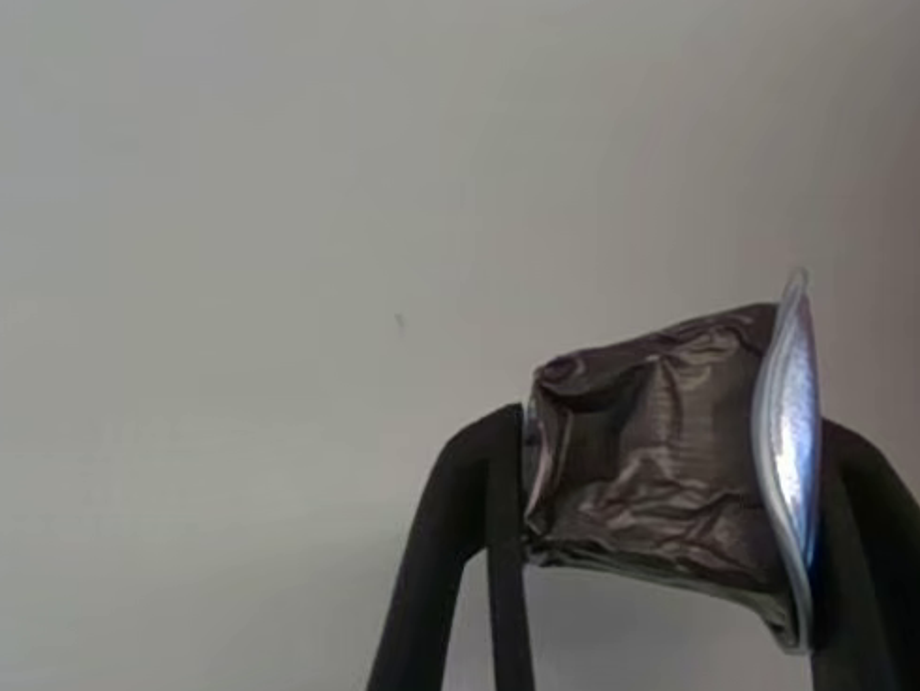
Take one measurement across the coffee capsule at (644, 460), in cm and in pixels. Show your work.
Physical size ~ 2.6 cm
Edge pixels: (523, 458), (818, 463)
Size in pixels = sqrt((818 - 523)**2 + (463 - 458)**2) = 295 px
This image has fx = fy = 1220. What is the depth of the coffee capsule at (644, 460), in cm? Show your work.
Distance from the camera = focal length * physical size / size in pixels = 1220 * 2.6 / 295 = 10.8 cm
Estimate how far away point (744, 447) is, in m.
0.104
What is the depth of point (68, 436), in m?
0.175
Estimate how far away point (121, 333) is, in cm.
17.9
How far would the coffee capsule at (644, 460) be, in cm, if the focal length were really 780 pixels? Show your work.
Distance from the camera = focal length * physical size / size in pixels = 780 * 2.6 / 295 = 6.9 cm
